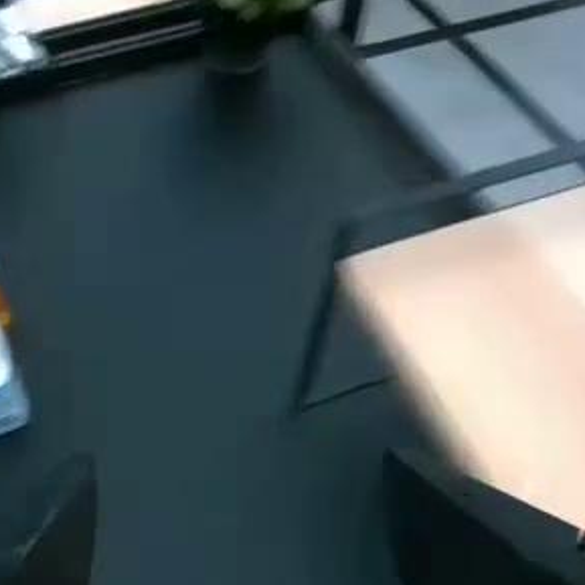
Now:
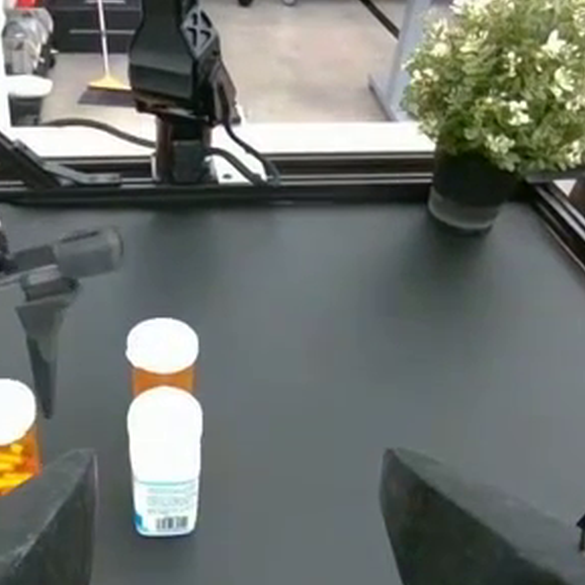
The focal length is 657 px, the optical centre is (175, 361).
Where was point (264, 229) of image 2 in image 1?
[54, 118]
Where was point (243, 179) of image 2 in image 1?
[18, 70]
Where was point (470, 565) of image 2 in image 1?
on the gripper
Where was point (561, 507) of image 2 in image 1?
[326, 325]
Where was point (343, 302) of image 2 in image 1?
[135, 179]
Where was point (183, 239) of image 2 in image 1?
out of view
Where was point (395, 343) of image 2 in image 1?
[184, 209]
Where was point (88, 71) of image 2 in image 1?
out of view
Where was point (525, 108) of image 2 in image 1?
out of view
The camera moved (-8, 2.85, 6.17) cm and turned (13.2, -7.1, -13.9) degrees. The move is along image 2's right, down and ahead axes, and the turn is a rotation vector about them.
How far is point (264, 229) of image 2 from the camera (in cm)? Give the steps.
In image 1: (54, 118)
Lens distortion: small
Corrected for the turn = (54, 118) rotated by (-13.2, 7.1, 13.9) degrees = (181, 269)
Disparity in x = 181 − 264 = -83 px
Pixels from centre = 181 − 175 = 6 px
Depth = (focal length × move right − pixels from centre × move ahead) ÷ disparity = (657 × (-8) − 6 × 6.17) ÷ (-83) = (-5256 − 37.02) ÷ (-83) = -5293.02 ÷ (-83) = 63.8 cm
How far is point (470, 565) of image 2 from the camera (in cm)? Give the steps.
In image 1: it moves with the camera, so can't triangulate
Depth by eye ≈ 7.8 cm
